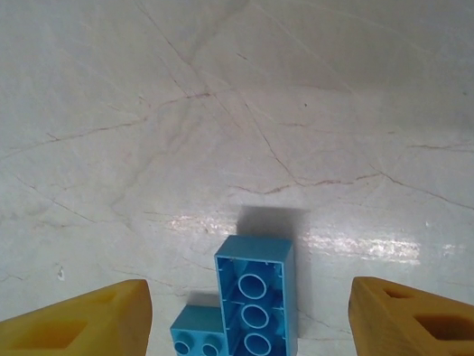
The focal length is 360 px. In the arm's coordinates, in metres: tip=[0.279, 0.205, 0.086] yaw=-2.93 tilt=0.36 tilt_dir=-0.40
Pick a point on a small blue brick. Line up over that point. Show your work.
Small blue brick: pixel (199, 340)
Going straight down, the gripper lands at: (296, 201)
Gap right in the picture: about -0.046 m
Gap up in the picture: about -0.074 m
Picture right, in the arm's axes = (cos(yaw), sin(yaw)) = (cos(-2.93), sin(-2.93)) = (-0.978, -0.210)
Picture up, in the arm's axes = (-sin(yaw), cos(yaw)) = (0.210, -0.978)
Move = gap right * picture right + gap up * picture up = -0.046 * (-0.978, -0.210) + (-0.074) * (0.210, -0.978) = (0.029, 0.082) m
Goal = tip + move = (0.279, 0.205) + (0.029, 0.082) = (0.308, 0.287) m
Length of the move = sqrt(0.029^2 + 0.082^2) = 0.087 m
Lined up before the move (within 0.02 m)? 0.087 >= 0.02, so no
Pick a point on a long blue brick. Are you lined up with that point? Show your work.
Long blue brick: pixel (255, 317)
Going straight down, the gripper lands at: (296, 201)
Gap right in the picture: about -0.014 m
Gap up in the picture: about -0.052 m
Picture right, in the arm's axes = (cos(yaw), sin(yaw)) = (cos(-2.93), sin(-2.93)) = (-0.978, -0.210)
Picture up, in the arm's axes = (-sin(yaw), cos(yaw)) = (0.210, -0.978)
Move = gap right * picture right + gap up * picture up = -0.014 * (-0.978, -0.210) + (-0.052) * (0.210, -0.978) = (0.003, 0.054) m
Goal = tip + move = (0.279, 0.205) + (0.003, 0.054) = (0.282, 0.259) m
Length of the move = sqrt(0.003^2 + 0.054^2) = 0.054 m
Lined up (within 0.02 m)? 0.054 >= 0.02, so no
